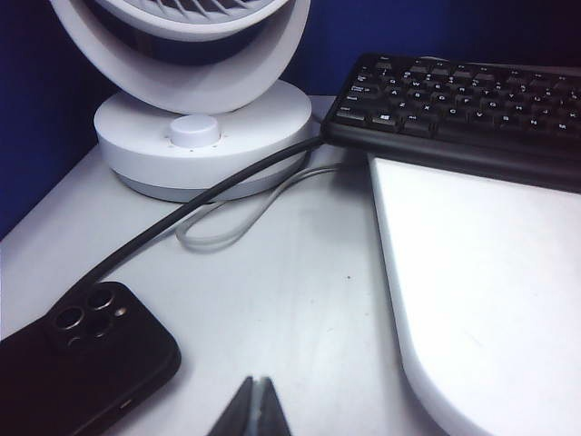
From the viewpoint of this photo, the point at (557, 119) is 299 mm away.
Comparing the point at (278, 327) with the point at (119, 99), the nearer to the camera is the point at (278, 327).
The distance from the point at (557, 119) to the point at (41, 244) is 377 mm.
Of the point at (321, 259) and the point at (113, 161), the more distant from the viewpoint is the point at (113, 161).
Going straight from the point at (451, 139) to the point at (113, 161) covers 263 mm.
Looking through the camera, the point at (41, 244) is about 289 mm away.
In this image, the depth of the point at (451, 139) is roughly 287 mm.
